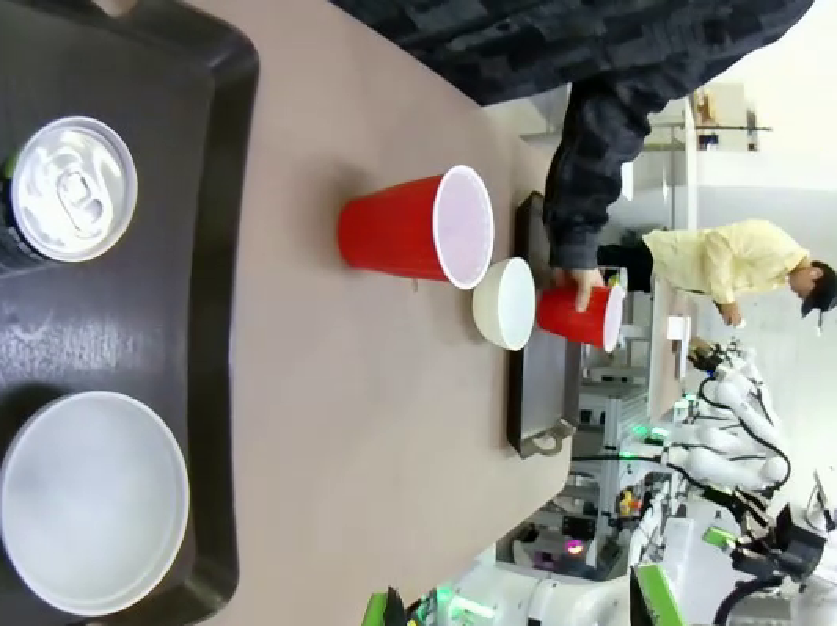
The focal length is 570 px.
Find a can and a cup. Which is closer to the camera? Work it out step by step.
Can: pixel (65, 189), depth ≈ 14.8 cm
Cup: pixel (424, 228), depth ≈ 40.0 cm
Compare the depths: 14.8 < 40.0
Closer: can
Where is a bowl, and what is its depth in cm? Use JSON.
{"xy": [93, 482], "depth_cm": 26.7}
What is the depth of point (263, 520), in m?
0.402
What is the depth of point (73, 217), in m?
0.152
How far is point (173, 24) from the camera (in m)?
0.259
